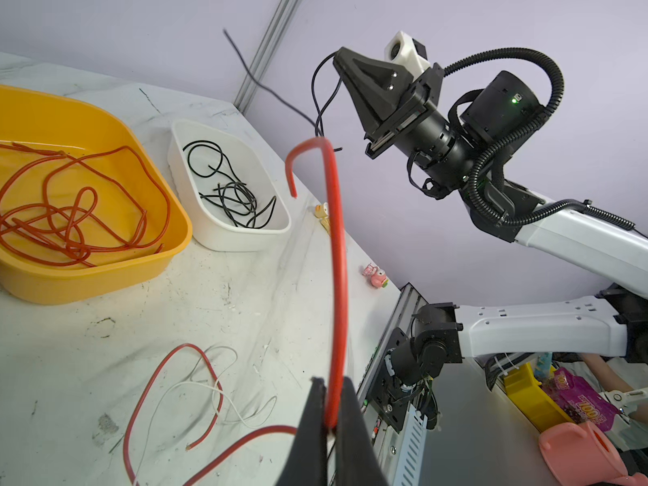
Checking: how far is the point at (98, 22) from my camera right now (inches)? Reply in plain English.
The distance from the camera to the point at (98, 22) comes out to 19.4 inches.

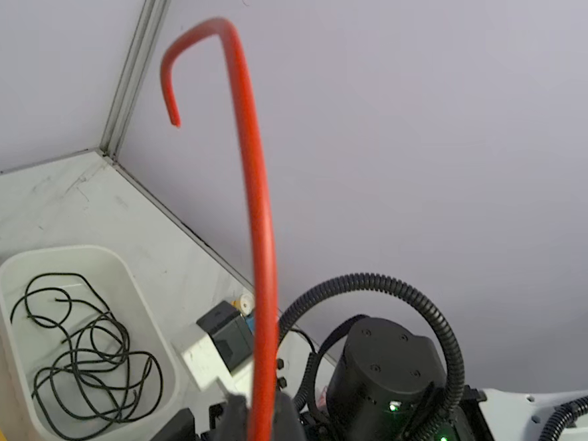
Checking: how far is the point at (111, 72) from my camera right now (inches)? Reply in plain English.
The distance from the camera to the point at (111, 72) comes out to 31.9 inches.

